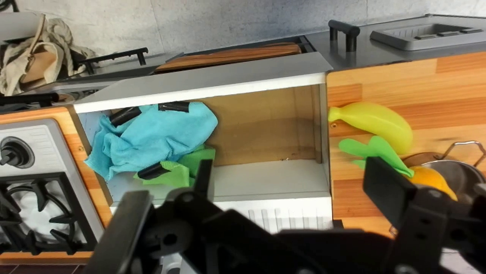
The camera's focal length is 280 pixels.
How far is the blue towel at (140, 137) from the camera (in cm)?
40.0
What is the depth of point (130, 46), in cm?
91.0
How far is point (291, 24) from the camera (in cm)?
82.0
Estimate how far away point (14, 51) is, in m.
0.863
